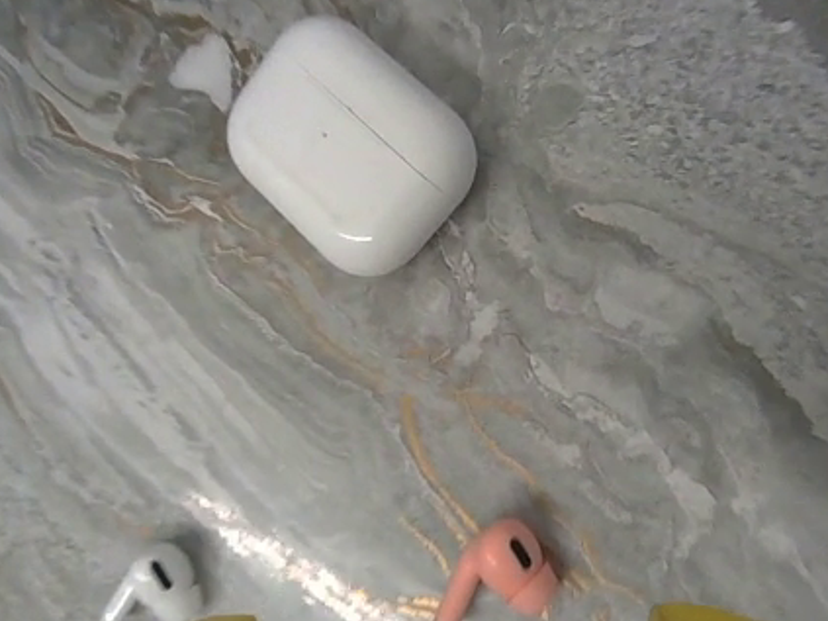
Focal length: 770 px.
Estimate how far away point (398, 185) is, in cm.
16.6
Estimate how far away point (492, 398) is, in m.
0.18
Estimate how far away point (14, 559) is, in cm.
22.6
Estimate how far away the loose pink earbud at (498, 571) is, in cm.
17.8
